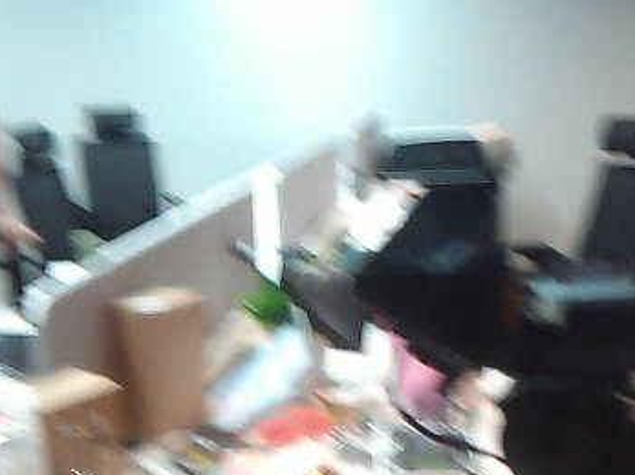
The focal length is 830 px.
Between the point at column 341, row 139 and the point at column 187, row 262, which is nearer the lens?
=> The point at column 187, row 262.
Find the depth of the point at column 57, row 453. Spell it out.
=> One hundred eight centimetres.
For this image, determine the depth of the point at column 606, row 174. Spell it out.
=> Three hundred forty-eight centimetres.
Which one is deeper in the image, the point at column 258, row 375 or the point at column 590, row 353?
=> The point at column 258, row 375.
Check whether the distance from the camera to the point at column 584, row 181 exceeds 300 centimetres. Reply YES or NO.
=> YES.
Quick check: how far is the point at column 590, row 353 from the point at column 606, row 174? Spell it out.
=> Three hundred twenty-five centimetres.
